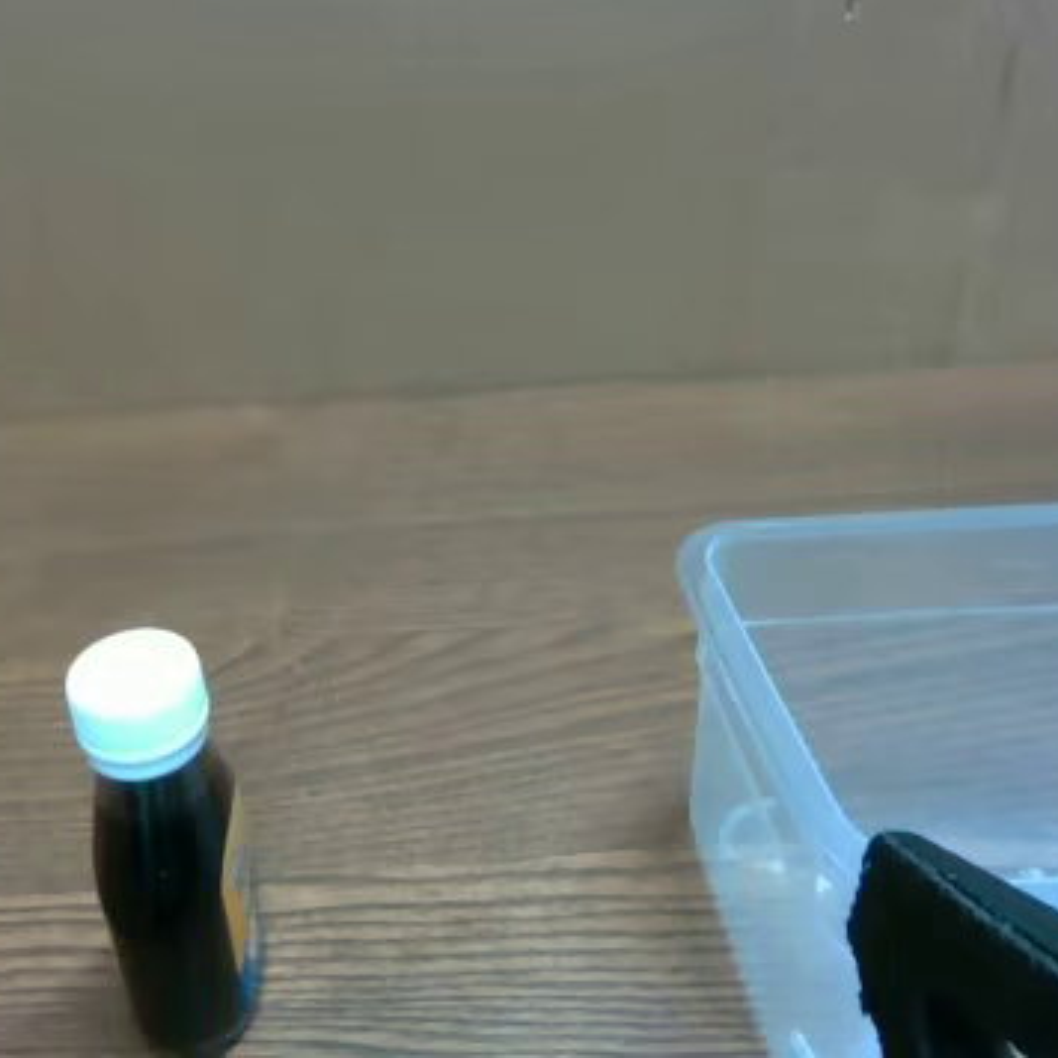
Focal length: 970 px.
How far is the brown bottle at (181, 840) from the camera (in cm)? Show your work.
True size ≈ 3.4 cm
Edges: (95, 854), (242, 831)
Apparent size = √((242 - 95)² + (854 - 831)²) = 149 px
Distance = focal length · true size / apparent size = 970 · 3.4 / 149 = 22.1 cm
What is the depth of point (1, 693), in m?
0.382
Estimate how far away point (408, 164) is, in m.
0.556
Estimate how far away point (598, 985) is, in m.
0.262
